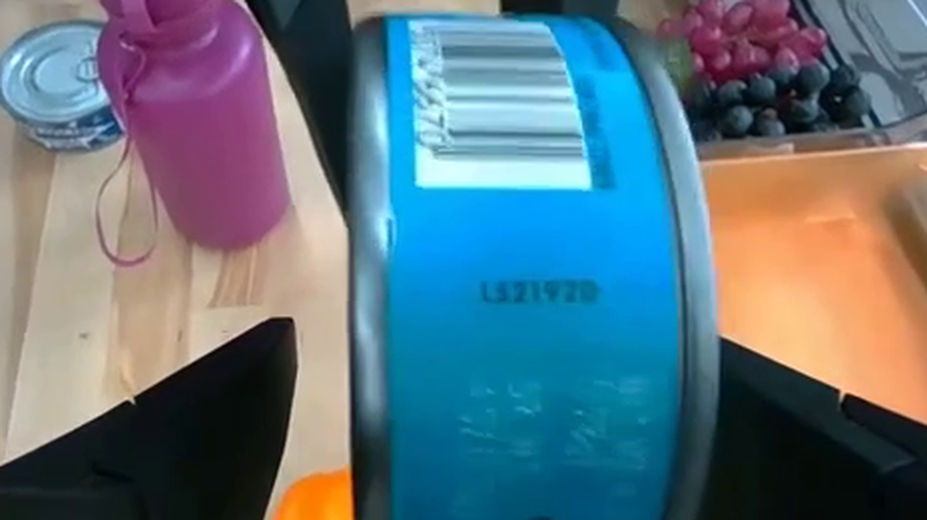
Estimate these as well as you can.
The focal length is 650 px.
How far from the tips of my gripper is the tin at (x=48, y=88)?
Answer: 0.384 m.
How far from the tips of my gripper is the blue-labelled can at (x=535, y=345)?
Answer: 0.051 m.
